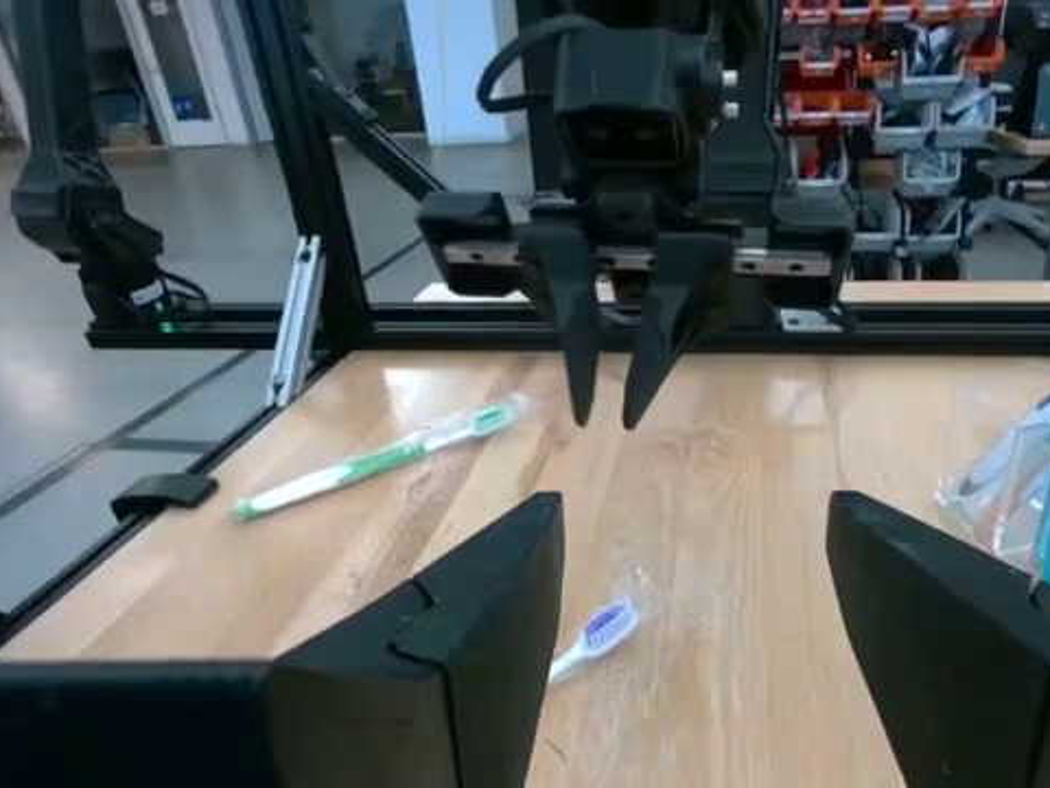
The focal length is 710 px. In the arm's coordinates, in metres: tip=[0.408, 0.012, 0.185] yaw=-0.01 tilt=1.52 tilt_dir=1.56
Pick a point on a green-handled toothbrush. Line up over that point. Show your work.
Green-handled toothbrush: pixel (460, 430)
Where the gripper would land: below the image
Gap right in the image ≈ -0.139 m
Gap up in the image ≈ 0.363 m
Image right, in the arm's axes = (cos(yaw), sin(yaw)) = (cos(-0.01), sin(-0.01)) = (1.000, -0.010)
Image up, in the arm's axes = (-sin(yaw), cos(yaw)) = (0.010, 1.000)
Move = gap right × image right + gap up × image up = -0.139 × (1.000, -0.010) + 0.363 × (0.010, 1.000) = (-0.135, 0.364) m
Goal = tip + move = (0.408, 0.012) + (-0.135, 0.364) = (0.273, 0.376) m
Length of the move = √((-0.135)² + 0.364²) = 0.388 m
Lined up to begin with (within 0.02 m)? 0.388 ≥ 0.02, so no
